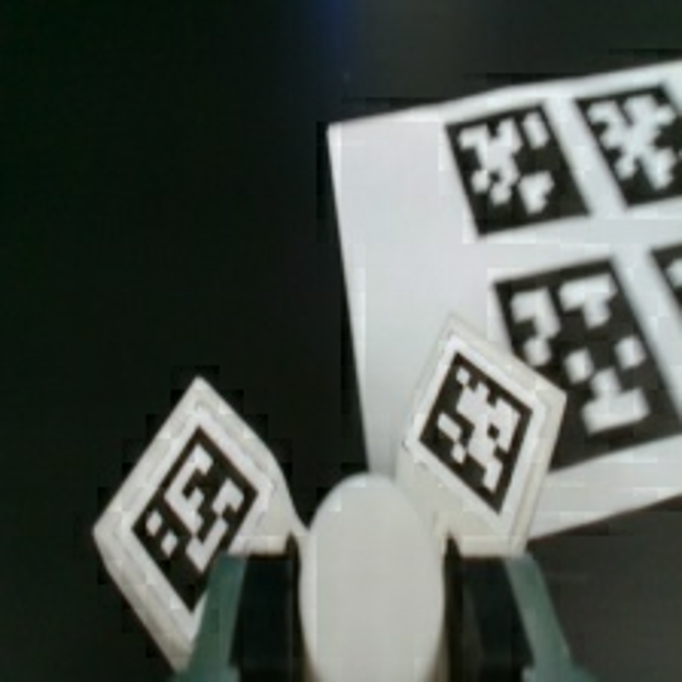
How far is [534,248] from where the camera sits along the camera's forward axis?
0.181 m

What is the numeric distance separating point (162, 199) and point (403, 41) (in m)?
0.129

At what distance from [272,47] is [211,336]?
0.121 m

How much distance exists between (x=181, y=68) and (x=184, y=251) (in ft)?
0.282

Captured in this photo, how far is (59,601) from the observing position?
130 mm

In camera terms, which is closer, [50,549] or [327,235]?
[50,549]

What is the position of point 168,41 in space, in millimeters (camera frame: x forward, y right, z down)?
(260, -95, -89)

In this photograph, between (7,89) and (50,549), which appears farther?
(7,89)

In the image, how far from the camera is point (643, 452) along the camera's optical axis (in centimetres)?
14.3

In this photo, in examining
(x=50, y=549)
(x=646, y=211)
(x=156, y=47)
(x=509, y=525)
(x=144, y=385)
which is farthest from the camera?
(x=156, y=47)

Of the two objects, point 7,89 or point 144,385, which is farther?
point 7,89

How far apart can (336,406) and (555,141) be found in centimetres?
12.4

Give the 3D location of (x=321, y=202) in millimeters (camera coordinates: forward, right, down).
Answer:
(197, -10, -31)

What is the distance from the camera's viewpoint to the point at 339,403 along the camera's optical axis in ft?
0.506

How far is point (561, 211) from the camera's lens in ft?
0.621

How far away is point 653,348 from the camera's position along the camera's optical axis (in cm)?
15.9

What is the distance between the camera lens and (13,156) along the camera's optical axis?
21.9cm

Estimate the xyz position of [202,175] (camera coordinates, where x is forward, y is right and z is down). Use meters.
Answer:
(0.208, -0.062, -0.039)

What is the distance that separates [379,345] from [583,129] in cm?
11.7

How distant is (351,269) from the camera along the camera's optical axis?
0.590 feet

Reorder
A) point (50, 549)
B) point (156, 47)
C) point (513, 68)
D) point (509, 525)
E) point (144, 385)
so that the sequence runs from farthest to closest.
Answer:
point (156, 47) → point (513, 68) → point (144, 385) → point (50, 549) → point (509, 525)

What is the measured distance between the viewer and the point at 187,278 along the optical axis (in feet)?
0.594

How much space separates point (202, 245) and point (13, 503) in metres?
0.079
